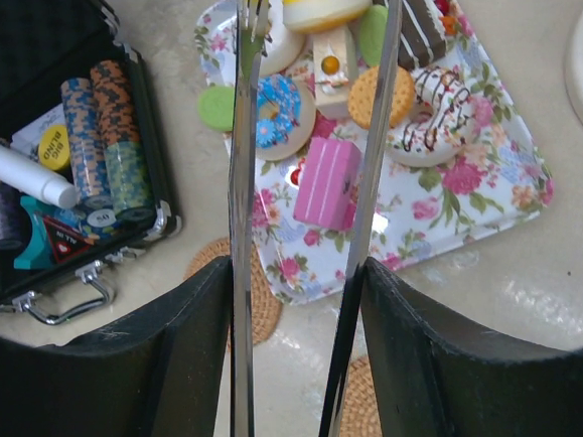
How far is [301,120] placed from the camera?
1.013ft

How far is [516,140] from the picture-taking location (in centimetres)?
26.3

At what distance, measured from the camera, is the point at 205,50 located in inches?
15.11

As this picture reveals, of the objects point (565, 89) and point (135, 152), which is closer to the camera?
point (565, 89)

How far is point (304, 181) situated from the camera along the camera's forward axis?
0.982 feet

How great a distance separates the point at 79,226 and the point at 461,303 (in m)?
0.345

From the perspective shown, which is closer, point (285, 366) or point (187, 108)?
point (285, 366)

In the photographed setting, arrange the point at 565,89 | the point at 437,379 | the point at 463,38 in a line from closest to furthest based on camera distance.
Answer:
the point at 437,379
the point at 565,89
the point at 463,38

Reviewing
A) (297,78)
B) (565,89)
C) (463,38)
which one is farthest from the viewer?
(297,78)

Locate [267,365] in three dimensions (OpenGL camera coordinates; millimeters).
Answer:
(-20, -120, -324)

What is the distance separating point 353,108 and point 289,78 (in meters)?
0.096

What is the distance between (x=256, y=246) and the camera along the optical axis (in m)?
0.324

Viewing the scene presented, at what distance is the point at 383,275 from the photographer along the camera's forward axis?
11.9 centimetres

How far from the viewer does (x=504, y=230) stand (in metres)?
0.266

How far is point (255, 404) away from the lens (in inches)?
12.76

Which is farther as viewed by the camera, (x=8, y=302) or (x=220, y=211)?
(x=8, y=302)

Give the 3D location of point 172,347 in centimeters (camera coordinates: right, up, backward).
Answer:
(-2.3, -2.5, -7.7)

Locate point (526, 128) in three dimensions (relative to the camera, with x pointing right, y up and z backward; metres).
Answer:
(0.153, 0.059, -0.253)

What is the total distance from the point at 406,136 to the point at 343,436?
22.0 cm

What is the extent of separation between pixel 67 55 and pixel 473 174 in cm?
42.0

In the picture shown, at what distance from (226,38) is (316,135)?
148mm

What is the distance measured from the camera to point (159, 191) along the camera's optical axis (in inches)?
14.01
